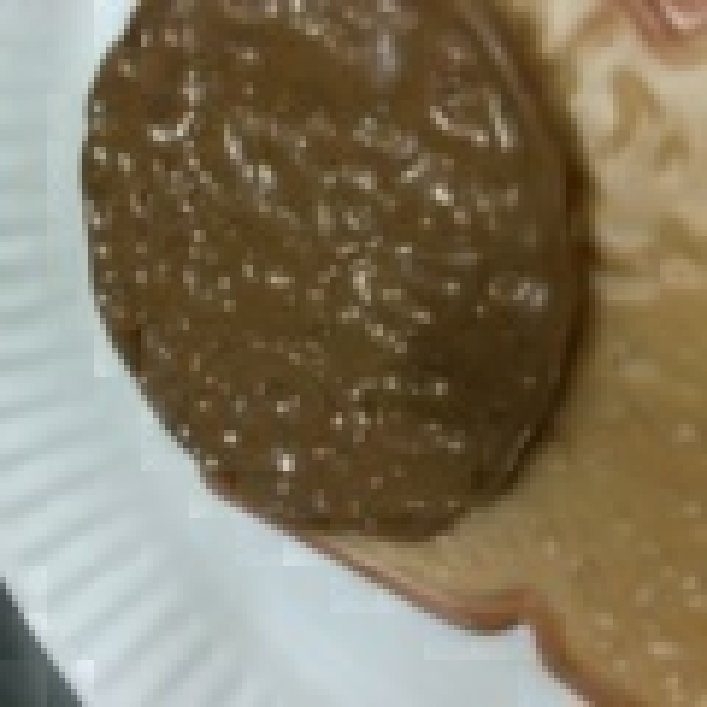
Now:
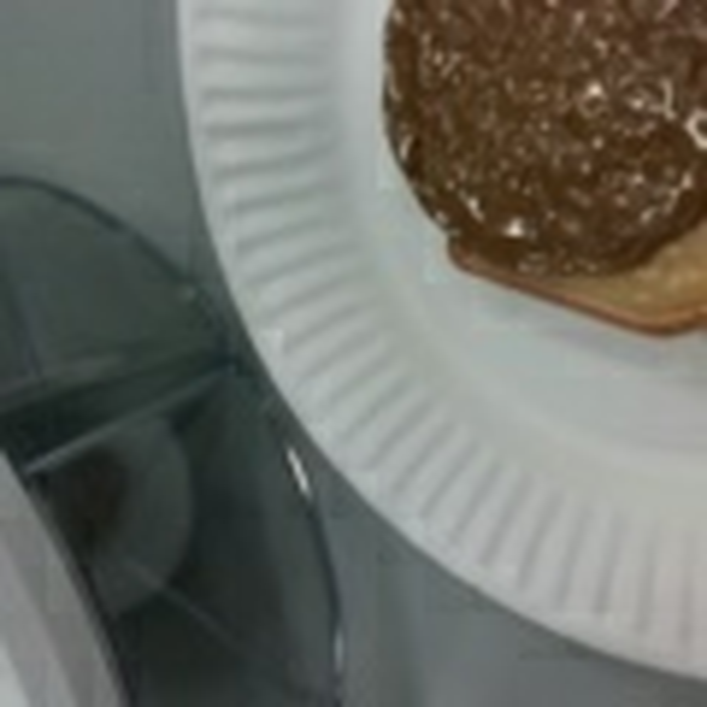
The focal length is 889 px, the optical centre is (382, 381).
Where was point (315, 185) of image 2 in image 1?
[51, 349]
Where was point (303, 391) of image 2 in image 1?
[47, 620]
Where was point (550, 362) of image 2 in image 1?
[357, 607]
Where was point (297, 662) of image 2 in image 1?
out of view
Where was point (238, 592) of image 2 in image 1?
out of view
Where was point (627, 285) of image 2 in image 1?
[425, 557]
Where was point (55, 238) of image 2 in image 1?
out of view
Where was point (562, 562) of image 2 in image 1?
out of view
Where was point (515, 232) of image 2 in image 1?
[273, 467]
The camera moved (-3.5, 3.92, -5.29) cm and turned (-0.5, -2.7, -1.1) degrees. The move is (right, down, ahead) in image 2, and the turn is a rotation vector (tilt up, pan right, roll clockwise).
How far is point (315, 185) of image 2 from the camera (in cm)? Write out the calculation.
Same point in image 1: (51, 349)
Lens distortion: small
With the camera's turn undone = (51, 349) rotated by (0.5, 2.7, 1.1) degrees = (99, 336)
Parallax in x = 99 - 315 = -216 px
Pixels from centre = 99 - 382 = -283 px
Depth = (focal length * move right - pixels from centre * move ahead) / parallax = (889 * (-3.5) - (-283) * (-5.29)) / (-216) = (-3111.5 - 1497.07) / (-216) = -4608.57 / (-216) = 21.3 cm
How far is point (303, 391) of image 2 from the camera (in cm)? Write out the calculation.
Same point in image 1: (47, 620)
Lens distortion: small
With the camera's turn undone = (47, 620) rotated by (0.5, 2.7, 1.1) degrees = (90, 602)
Parallax in x = 90 - 303 = -213 px
Pixels from centre = 90 - 382 = -292 px
Depth = (focal length * move right - pixels from centre * move ahead) / parallax = (889 * (-3.5) - (-292) * (-5.29)) / (-213) = (-3111.5 - 1544.68) / (-213) = -4656.18 / (-213) = 21.9 cm
